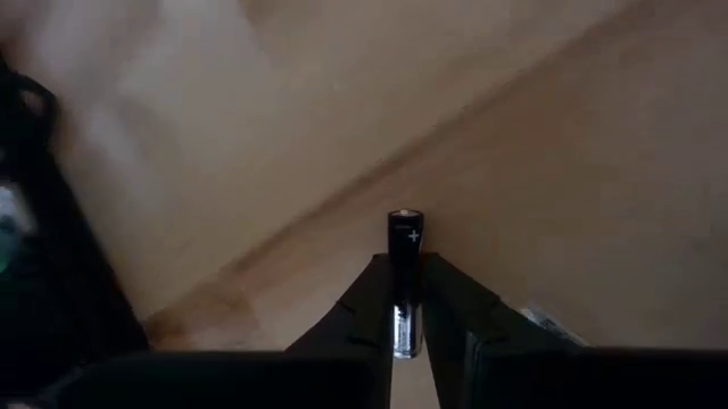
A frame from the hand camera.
> distance from fingertips to the dark battery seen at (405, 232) in meters? Reply in plain English.
The dark battery sits 0.013 m from the gripper's fingertips.
